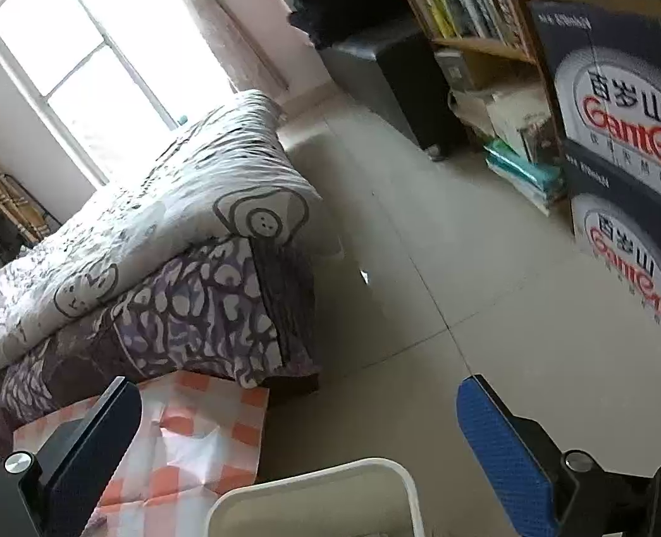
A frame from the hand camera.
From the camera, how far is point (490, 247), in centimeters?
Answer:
around 80.3 centimeters
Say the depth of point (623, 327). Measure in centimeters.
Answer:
around 51.0 centimeters
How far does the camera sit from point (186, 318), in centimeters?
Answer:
around 56.2 centimeters
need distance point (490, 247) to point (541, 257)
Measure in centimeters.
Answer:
around 12.5 centimeters
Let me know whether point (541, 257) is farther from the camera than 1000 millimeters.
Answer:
no
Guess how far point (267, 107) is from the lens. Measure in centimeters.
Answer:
around 137.7 centimeters
